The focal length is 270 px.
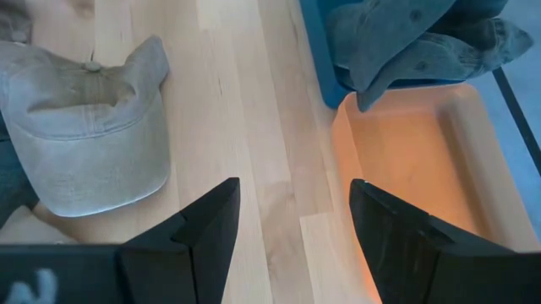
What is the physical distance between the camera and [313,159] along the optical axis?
0.365 metres

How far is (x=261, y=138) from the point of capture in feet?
1.194

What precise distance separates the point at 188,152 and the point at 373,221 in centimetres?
29.3

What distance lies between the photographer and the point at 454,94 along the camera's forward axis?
1.193 feet

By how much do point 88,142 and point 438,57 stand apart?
344 millimetres

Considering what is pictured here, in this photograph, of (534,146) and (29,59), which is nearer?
(29,59)

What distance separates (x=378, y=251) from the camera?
0.086 m

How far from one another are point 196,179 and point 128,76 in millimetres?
137

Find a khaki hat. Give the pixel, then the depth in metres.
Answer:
[93,127], 0.269 metres

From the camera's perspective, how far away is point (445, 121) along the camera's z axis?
394 mm

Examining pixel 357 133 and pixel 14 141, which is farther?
pixel 357 133

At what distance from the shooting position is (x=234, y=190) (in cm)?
9.3

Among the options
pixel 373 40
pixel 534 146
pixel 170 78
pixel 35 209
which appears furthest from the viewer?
pixel 534 146

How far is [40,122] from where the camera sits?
0.837 feet

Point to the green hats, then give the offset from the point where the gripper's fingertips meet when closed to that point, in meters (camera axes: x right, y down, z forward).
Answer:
(415, 34), offset (0.125, -0.128, 0.144)

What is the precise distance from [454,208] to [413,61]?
225 mm

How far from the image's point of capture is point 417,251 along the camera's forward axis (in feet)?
0.220

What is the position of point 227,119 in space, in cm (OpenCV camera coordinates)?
(-5.6, -4.3, 36.6)

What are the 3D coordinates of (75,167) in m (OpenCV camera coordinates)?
(-0.191, 0.015, 0.268)
